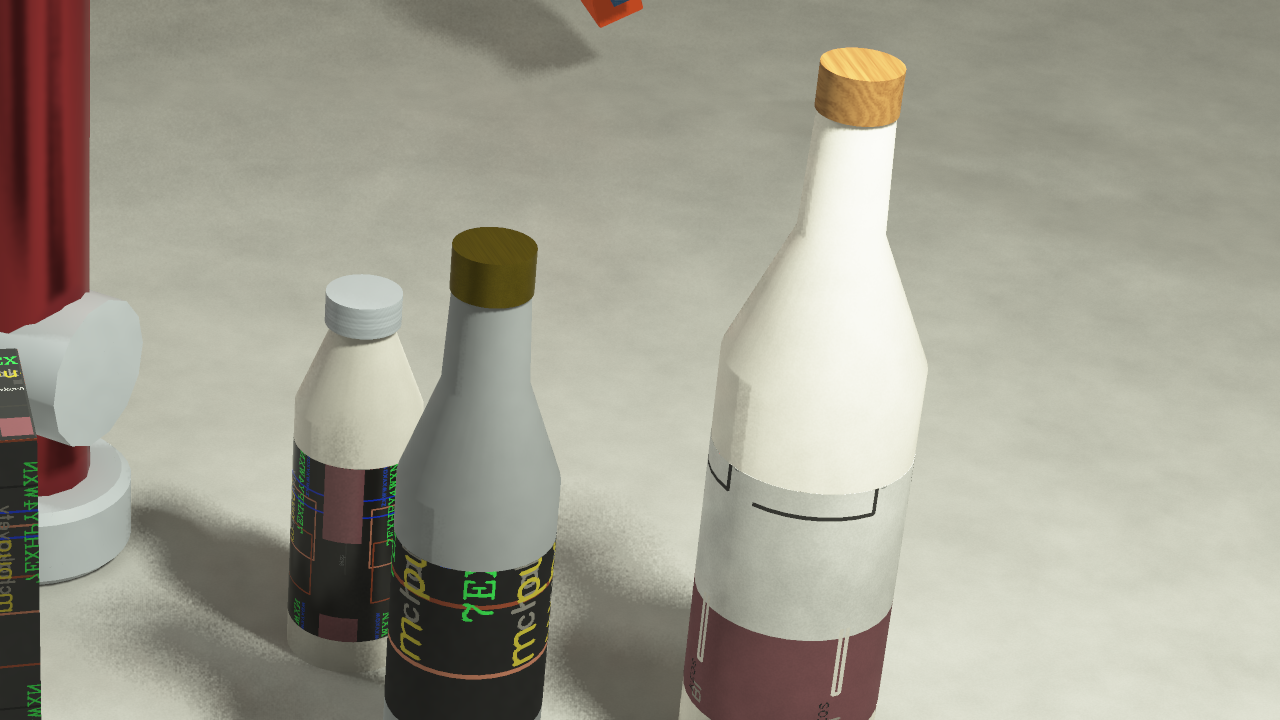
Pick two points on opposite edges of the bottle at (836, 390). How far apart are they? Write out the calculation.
True size ≈ 7.5 cm
Endpoints: (717, 377), (922, 401)
Size in pixels = √((922 - 717)² + (401 - 377)²) = 206 px
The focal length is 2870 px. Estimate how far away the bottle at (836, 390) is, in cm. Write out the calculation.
Distance from the camera = focal length · true size / size in pixels = 2870 · 7.5 / 206 = 104.5 cm
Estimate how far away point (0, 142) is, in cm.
112.3
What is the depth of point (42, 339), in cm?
115.6
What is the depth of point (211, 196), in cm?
154.7
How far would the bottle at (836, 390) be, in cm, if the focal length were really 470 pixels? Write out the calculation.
Distance from the camera = focal length · true size / size in pixels = 470 · 7.5 / 206 = 17.1 cm
